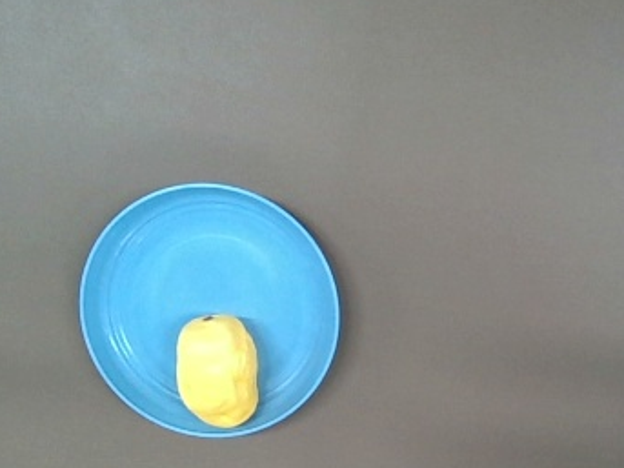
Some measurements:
Operator: Does a leftward nudge carry the potato toward the centre or away from the centre of the image?
A) toward the centre
B) away from the centre
Robot: B)
Operator: Would the potato have to move leftward in the picture to reach its centre?
A) no
B) yes
Robot: A)
